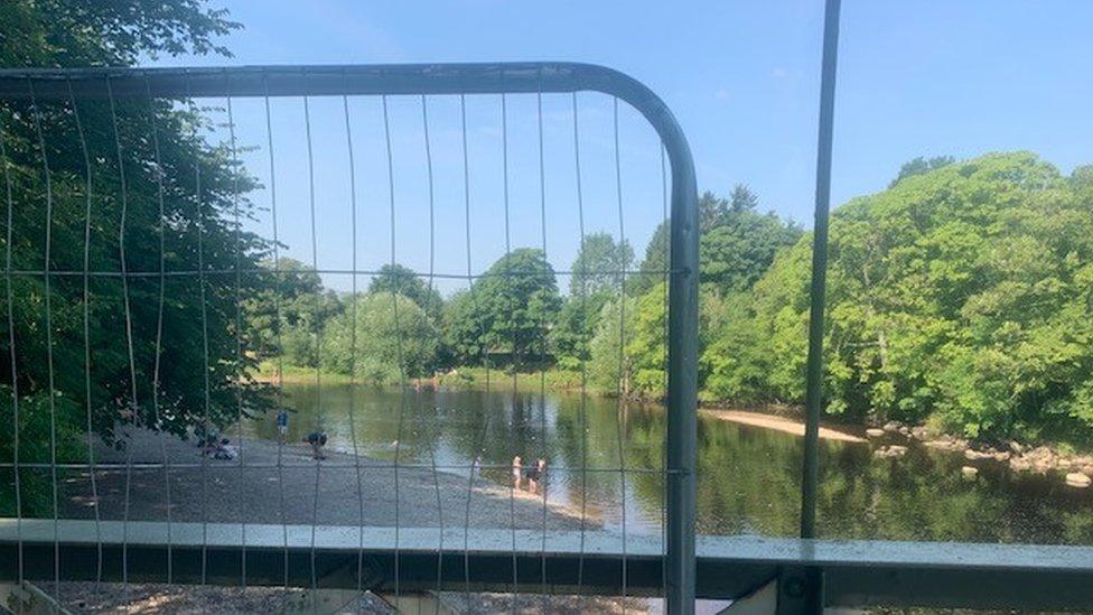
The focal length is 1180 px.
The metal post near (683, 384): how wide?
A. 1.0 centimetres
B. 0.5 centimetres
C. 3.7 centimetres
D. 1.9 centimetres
C. 3.7 centimetres
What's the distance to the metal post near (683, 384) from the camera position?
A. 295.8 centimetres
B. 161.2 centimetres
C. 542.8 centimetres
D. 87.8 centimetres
B. 161.2 centimetres
